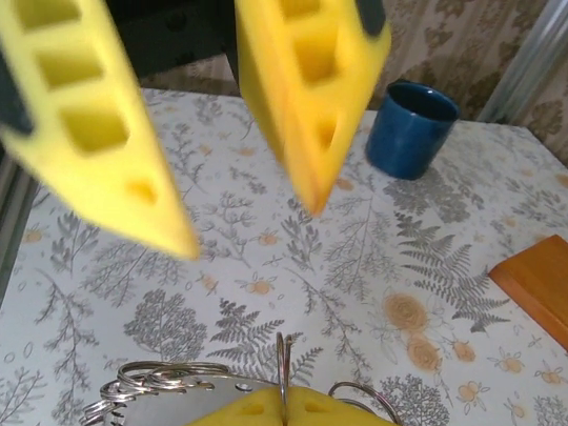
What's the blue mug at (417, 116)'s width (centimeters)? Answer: 8.3 centimeters, roughly.
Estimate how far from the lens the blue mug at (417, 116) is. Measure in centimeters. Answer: About 43.7 centimeters from the camera.
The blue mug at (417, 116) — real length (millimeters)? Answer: It's about 118 millimeters long.
